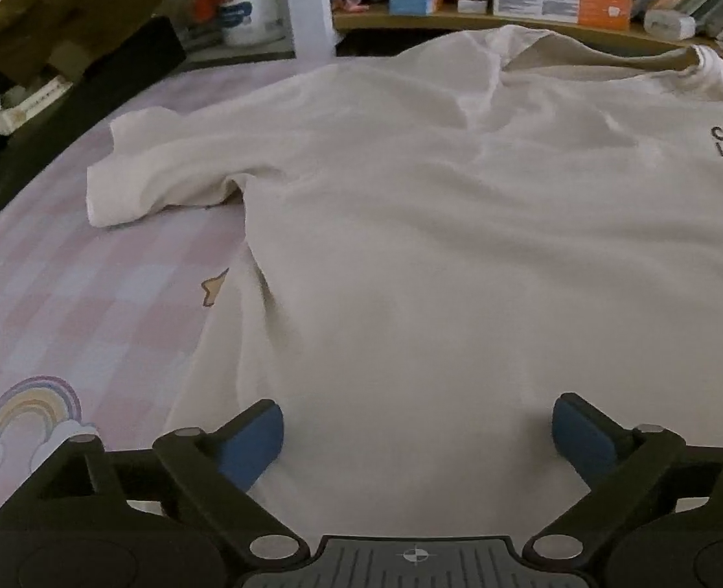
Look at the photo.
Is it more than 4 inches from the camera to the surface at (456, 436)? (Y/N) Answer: Y
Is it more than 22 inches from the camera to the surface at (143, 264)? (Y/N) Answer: N
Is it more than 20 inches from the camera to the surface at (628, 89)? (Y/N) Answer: N
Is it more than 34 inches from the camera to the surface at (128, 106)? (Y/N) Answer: N
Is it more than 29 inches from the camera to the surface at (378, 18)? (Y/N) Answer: N
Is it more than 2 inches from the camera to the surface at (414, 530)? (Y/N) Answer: Y
